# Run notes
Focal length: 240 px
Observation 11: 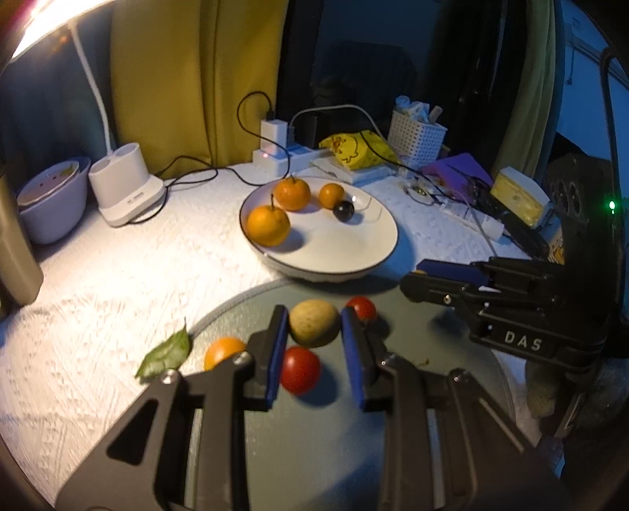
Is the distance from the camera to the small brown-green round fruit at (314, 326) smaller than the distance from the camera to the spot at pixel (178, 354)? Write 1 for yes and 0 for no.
1

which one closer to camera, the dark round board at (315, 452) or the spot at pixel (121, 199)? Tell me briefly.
The dark round board at (315, 452), it seems.

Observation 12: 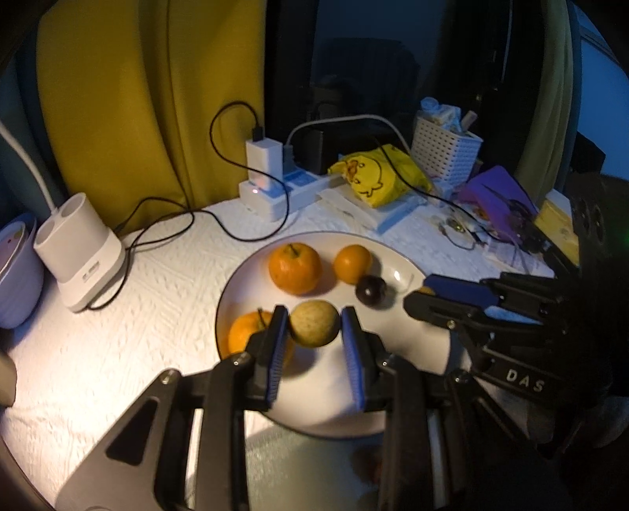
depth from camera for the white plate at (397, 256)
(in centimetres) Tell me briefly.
The camera is 21.8 centimetres from the white plate at (397, 256).

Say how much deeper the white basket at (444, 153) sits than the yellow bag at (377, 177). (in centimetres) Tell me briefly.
That's about 5.1 centimetres.

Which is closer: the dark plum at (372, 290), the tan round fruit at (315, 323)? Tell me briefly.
the tan round fruit

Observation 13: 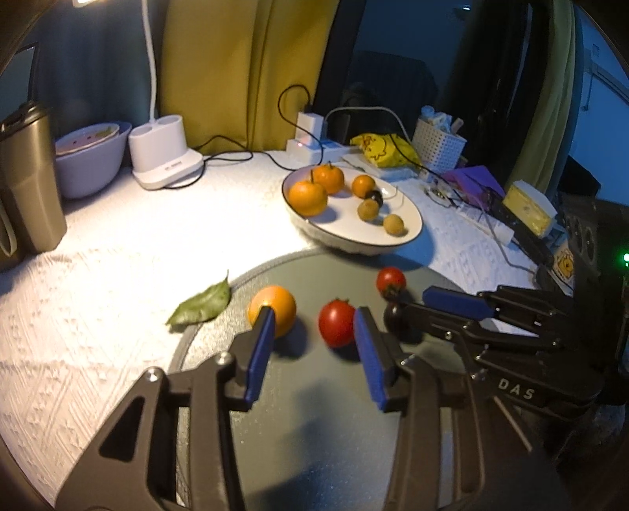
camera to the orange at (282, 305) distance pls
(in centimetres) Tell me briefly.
It's 15.3 centimetres away.

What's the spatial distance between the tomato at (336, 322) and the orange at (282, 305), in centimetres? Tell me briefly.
It comes to 3.8 centimetres.

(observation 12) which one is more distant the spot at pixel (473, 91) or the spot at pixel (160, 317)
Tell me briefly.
The spot at pixel (473, 91) is farther.

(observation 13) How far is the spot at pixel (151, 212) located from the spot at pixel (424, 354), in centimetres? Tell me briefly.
Roughly 32.0 centimetres.

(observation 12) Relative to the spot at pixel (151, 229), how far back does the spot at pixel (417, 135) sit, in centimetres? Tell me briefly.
About 10.3 centimetres further away.

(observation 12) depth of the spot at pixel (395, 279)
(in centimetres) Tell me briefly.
Approximately 21.7 centimetres.

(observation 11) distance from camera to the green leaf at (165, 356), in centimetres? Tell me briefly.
Roughly 14.8 centimetres.

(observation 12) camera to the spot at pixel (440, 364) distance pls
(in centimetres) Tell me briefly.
Maybe 14.1 centimetres.

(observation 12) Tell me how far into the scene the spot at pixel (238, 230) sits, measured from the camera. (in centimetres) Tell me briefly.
I'd say 27.1 centimetres.

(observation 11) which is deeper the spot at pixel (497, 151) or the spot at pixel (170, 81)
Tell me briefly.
The spot at pixel (497, 151) is more distant.

